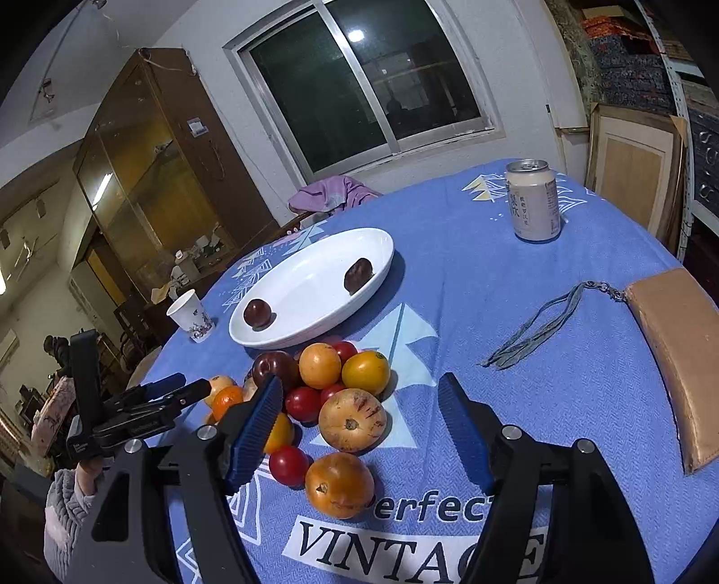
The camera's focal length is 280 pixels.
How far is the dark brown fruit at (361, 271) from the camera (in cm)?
32.7
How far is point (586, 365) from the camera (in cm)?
14.7
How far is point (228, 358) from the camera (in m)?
0.37
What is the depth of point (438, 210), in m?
0.45
